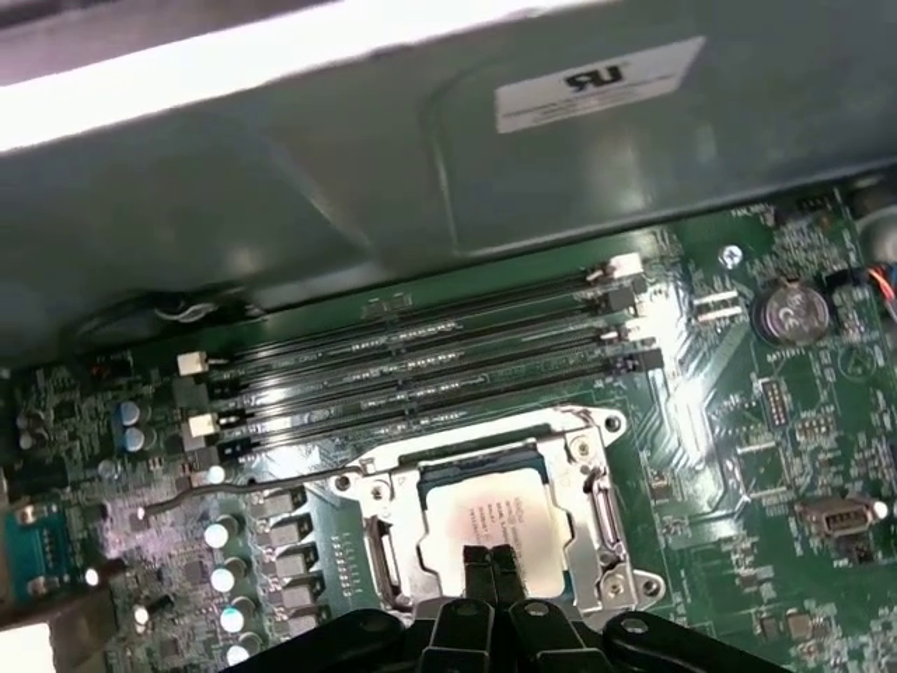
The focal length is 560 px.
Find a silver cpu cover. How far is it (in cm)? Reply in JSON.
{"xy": [522, 480], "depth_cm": 18.0}
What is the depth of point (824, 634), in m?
0.180
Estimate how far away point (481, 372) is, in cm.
18.9
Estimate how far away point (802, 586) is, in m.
0.182
